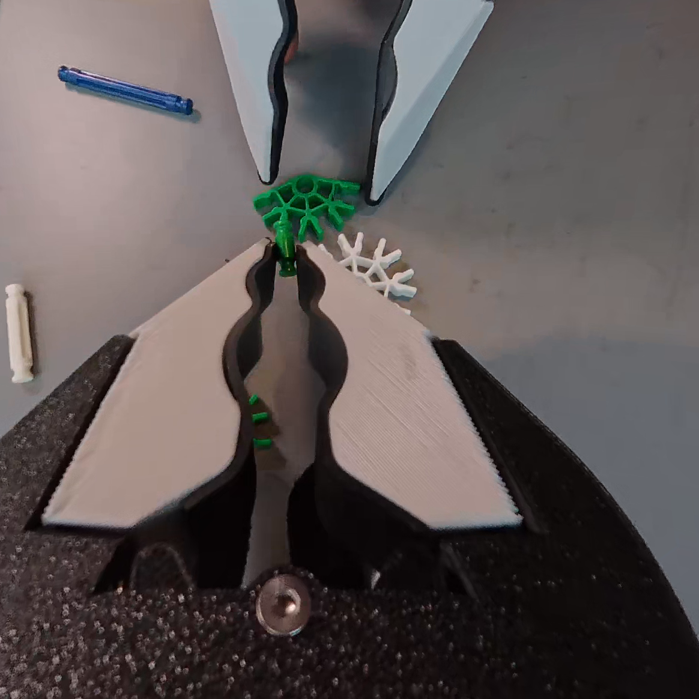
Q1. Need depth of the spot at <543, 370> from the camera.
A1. 16.5 centimetres

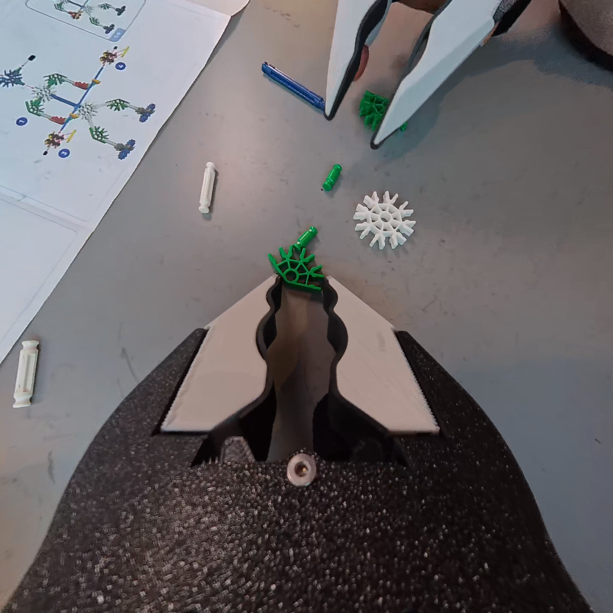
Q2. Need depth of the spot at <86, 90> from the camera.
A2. 17.6 centimetres

